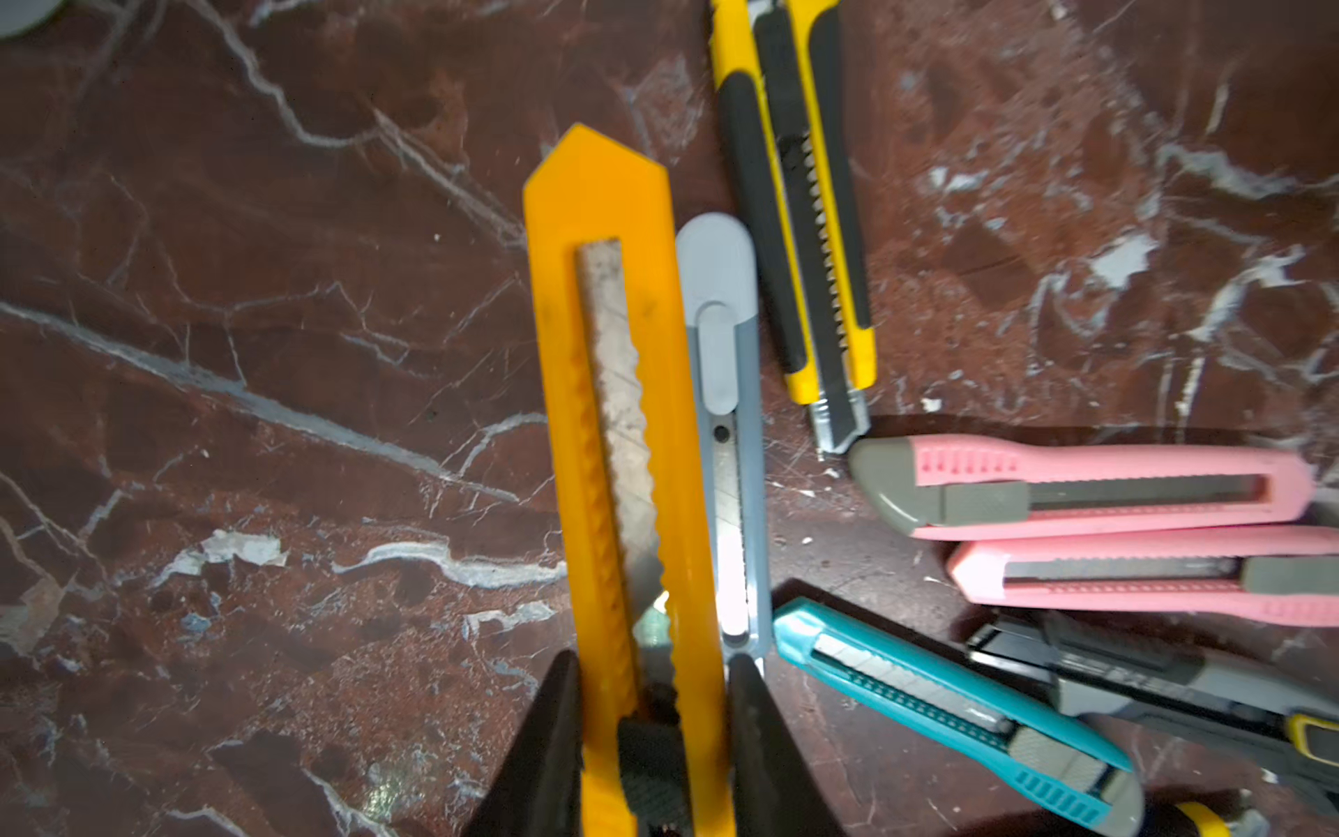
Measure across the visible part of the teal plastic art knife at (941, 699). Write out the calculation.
True size ≈ 15.6 cm
Opposite edges: (777, 611), (1143, 808)
Apparent size = √((1143 - 777)² + (808 - 611)²) = 416 px
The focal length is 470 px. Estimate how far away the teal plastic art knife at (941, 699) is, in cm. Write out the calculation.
Distance from the camera = focal length · true size / apparent size = 470 · 15.6 / 416 = 17.6 cm
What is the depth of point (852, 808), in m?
0.19
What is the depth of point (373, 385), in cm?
17.0
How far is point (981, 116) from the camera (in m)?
0.16
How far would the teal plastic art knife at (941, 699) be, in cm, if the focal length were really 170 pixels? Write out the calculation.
Distance from the camera = focal length · true size / apparent size = 170 · 15.6 / 416 = 6.4 cm
